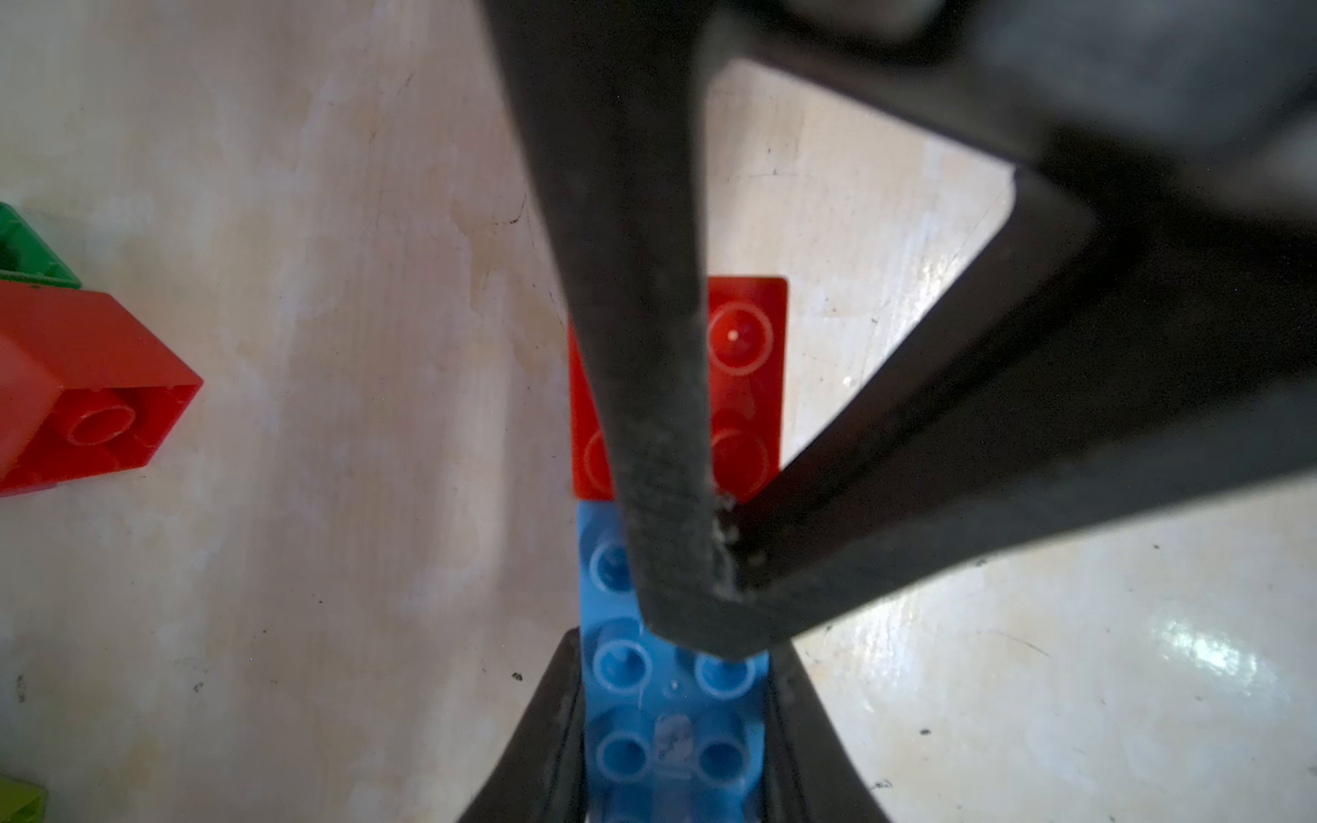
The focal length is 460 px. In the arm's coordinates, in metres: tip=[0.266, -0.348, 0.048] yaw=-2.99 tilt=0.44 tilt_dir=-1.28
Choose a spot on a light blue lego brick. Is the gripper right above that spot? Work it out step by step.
Light blue lego brick: pixel (673, 713)
Spot straight below the gripper: (664, 654)
Gap right in the picture ≈ 0.002 m
Gap up in the picture ≈ 0.003 m
Picture right, in the arm's axes = (cos(yaw), sin(yaw)) = (cos(-2.99), sin(-2.99)) = (-0.989, -0.151)
Picture up, in the arm's axes = (-sin(yaw), cos(yaw)) = (0.151, -0.989)
Move = gap right · picture right + gap up · picture up = 0.002 · (-0.989, -0.151) + 0.003 · (0.151, -0.989) = (-0.002, -0.003) m
Goal = tip + move = (0.266, -0.348) + (-0.002, -0.003) = (0.264, -0.351) m
Distance to move = √((-0.002)² + (-0.003)²) = 0.004 m
Lined up (within 0.02 m)? 0.004 < 0.02, so yes
